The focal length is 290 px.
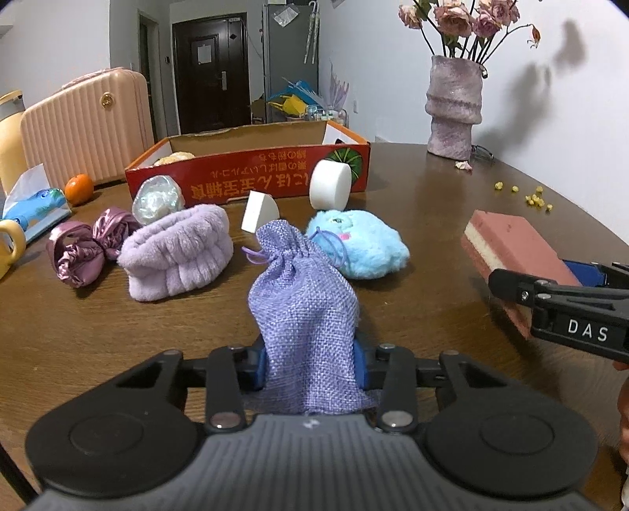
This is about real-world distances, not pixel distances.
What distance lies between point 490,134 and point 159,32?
4360mm

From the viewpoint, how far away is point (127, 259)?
196 mm

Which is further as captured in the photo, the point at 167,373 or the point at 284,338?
the point at 284,338

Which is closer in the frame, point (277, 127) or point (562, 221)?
point (562, 221)

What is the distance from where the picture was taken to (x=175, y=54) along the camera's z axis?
3.39m

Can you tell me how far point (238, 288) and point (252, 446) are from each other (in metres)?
0.19

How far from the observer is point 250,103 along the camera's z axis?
4.14 metres

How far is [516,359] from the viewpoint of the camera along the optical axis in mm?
168

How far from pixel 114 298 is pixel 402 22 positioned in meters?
1.48

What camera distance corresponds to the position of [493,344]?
18.2 cm

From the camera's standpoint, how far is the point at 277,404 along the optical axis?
0.12m

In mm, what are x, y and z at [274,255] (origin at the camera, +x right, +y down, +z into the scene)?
(-23, -4, 174)

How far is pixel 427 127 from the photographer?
1.04m

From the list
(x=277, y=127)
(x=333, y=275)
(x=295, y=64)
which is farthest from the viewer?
(x=295, y=64)

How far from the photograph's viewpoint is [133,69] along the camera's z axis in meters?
2.24

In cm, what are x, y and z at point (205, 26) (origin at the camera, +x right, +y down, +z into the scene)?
(-164.9, -366.0, 322.6)

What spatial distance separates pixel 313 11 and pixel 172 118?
2.81 metres

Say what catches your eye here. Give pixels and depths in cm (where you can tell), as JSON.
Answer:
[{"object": "lilac fluffy band", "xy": [177, 252]}, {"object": "white foam cylinder", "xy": [330, 189], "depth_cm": 31.1}, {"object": "tissue pack", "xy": [35, 204]}, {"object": "wooden table", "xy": [413, 307], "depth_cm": 21.9}, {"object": "pink vase", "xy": [454, 106], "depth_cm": 51.7}, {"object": "peach suitcase", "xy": [87, 126], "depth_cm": 40.5}]
